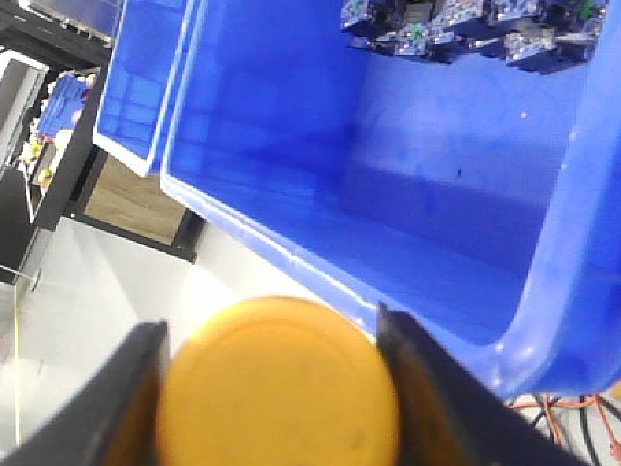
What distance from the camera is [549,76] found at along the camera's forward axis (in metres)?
0.413

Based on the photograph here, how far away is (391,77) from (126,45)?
52.3 centimetres

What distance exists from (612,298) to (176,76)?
46.9 centimetres

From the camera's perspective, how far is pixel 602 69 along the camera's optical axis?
0.175 meters

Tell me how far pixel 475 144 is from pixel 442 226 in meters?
0.060

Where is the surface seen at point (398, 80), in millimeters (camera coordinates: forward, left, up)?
(551, -72, 125)

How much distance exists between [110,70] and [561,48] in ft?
2.357

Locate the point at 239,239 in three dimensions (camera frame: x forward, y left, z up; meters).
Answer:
(0.371, 0.039, -0.003)

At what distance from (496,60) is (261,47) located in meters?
0.194

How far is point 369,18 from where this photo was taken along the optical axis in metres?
0.504

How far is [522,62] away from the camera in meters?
0.404

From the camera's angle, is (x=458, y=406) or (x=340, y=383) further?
(x=340, y=383)

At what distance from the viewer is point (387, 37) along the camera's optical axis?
519mm

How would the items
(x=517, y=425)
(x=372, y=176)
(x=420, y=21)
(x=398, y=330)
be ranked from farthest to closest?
(x=372, y=176) > (x=420, y=21) > (x=398, y=330) > (x=517, y=425)

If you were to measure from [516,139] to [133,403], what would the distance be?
382 mm

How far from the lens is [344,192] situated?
23.37 inches

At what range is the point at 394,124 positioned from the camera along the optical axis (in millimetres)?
546

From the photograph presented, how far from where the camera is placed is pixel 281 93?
22.27 inches

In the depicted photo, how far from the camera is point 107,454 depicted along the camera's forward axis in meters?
0.076

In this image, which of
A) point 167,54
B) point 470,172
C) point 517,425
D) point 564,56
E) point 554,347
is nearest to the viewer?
point 517,425

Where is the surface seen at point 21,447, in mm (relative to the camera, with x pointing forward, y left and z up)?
(78, 33, -24)

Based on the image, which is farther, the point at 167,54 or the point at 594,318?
the point at 167,54

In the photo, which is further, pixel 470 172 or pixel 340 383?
pixel 470 172
